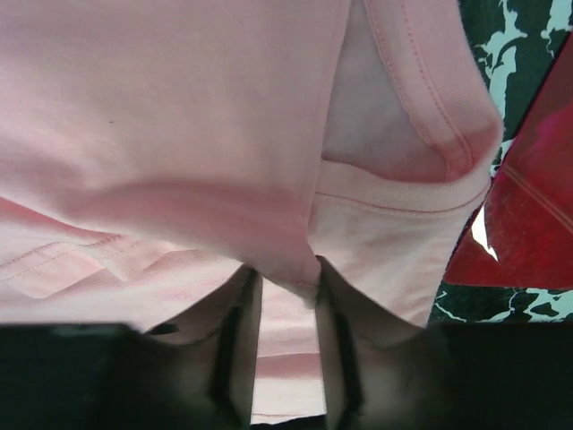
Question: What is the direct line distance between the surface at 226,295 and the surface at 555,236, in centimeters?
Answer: 14.6

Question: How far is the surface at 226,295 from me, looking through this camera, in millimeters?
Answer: 101

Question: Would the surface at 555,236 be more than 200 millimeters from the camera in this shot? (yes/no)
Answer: no

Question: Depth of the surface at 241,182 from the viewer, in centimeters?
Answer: 12.9

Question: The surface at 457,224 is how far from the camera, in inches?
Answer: 5.3

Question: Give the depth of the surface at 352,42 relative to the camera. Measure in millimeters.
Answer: 101

